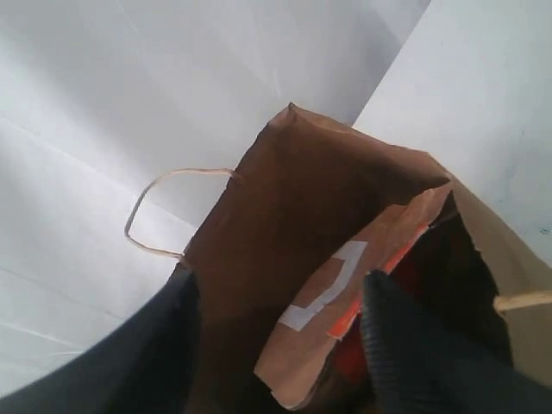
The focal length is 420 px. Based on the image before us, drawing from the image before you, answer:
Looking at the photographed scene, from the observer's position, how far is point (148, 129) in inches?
22.42

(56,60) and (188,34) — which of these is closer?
(56,60)

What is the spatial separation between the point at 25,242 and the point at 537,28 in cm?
69.3

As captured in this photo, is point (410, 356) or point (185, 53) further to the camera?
point (185, 53)

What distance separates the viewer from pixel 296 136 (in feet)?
1.042

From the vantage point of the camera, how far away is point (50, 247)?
537 mm

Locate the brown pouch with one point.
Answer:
(345, 292)

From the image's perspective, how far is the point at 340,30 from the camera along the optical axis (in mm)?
729

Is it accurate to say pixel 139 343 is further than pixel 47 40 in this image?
No

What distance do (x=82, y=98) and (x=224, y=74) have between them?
19.8 centimetres

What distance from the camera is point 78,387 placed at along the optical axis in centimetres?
6.6

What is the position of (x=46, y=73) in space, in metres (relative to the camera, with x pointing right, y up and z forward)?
(-0.260, 0.130, 0.489)

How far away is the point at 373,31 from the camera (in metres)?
0.774

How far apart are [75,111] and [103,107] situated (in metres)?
0.032

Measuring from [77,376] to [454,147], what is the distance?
1.734ft

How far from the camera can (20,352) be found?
542mm

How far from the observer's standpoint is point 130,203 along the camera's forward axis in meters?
0.578

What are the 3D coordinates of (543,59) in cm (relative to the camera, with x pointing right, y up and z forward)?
(32.5, 15.5, 51.7)
